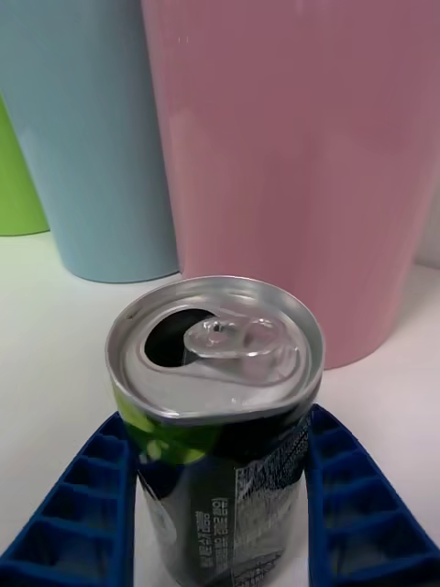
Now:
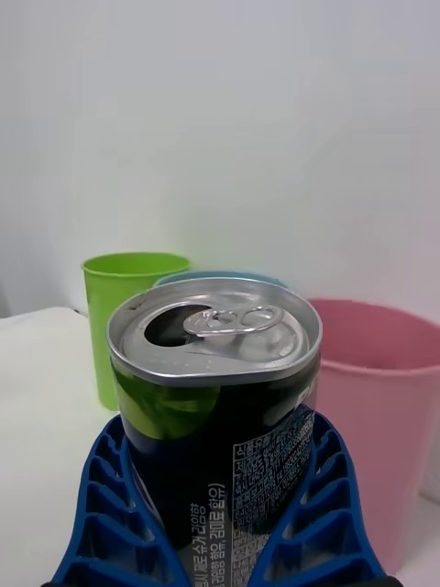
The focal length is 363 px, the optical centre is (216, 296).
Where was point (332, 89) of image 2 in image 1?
out of view
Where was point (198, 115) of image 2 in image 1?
out of view
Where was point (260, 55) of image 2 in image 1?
out of view
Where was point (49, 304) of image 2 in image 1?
out of view
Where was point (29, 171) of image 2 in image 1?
out of view
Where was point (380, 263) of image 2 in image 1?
out of view
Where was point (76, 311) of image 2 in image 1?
out of view
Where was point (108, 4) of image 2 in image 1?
out of view
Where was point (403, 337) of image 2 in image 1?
out of view
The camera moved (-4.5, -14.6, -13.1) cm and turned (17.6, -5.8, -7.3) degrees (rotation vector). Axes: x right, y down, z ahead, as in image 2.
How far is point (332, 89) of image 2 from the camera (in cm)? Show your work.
Match in image 1: out of view, so can't triangulate
Depth ~ 39.0 cm
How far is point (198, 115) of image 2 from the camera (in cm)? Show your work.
Match in image 1: out of view, so can't triangulate
Depth ~ 52.4 cm
